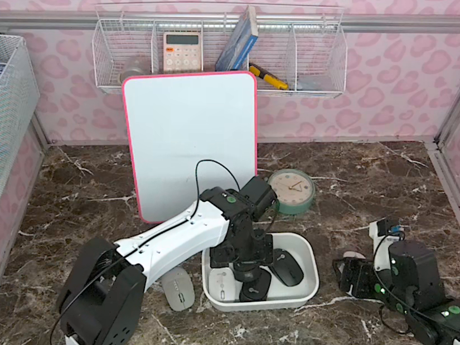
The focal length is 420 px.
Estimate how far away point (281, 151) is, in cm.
121.2
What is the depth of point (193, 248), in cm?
59.7
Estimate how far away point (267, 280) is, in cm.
92.9
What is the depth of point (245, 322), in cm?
89.1
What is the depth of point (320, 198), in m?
1.10
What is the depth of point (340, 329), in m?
0.88
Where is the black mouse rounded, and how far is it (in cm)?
(285, 267), 94.8 cm
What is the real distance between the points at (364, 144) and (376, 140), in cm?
4.8
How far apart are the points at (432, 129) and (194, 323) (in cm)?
90.6
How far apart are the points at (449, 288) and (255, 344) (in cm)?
46.0
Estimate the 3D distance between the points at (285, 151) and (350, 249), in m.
0.35
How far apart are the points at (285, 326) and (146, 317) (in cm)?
29.7
